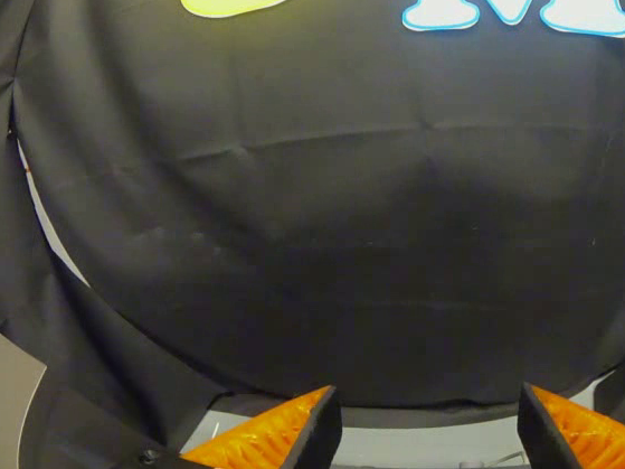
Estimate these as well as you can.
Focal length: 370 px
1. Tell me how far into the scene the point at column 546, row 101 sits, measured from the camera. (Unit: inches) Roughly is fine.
17 in
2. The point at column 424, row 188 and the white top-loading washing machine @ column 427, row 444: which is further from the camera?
the white top-loading washing machine @ column 427, row 444
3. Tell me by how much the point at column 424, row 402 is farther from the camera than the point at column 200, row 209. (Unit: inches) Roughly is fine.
6 in
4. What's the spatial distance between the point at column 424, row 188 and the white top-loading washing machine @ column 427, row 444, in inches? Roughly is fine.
28 in
